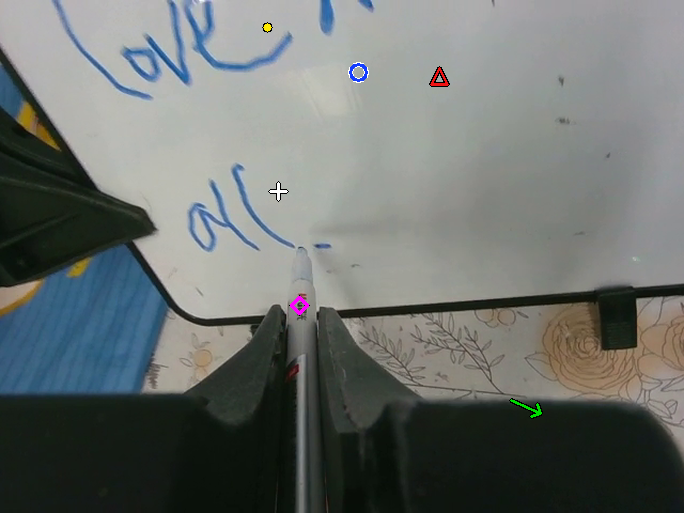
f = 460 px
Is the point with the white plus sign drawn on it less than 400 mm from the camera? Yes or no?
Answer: yes
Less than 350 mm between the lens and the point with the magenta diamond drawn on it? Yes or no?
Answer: yes
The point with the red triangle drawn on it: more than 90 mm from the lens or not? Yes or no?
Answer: yes
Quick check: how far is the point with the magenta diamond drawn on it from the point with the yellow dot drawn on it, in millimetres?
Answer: 94 mm
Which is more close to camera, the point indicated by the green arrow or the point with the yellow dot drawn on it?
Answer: The point indicated by the green arrow is in front.
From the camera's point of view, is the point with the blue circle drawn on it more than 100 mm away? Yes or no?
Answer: yes
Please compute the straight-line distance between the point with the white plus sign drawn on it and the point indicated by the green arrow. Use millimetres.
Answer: It's about 172 mm.
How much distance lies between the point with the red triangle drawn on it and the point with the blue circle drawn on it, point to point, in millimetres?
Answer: Estimated: 27 mm.
